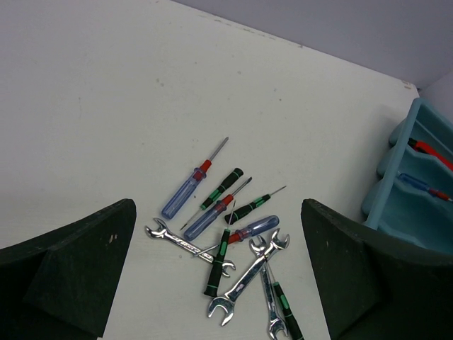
The lateral shift required before the jaws line up with the black-and-green screwdriver at (x=236, y=173) is 21 mm to the right.
Measured along the approach axis, the fingertips are short of the black-and-green screwdriver at (x=236, y=173) by 220 mm.
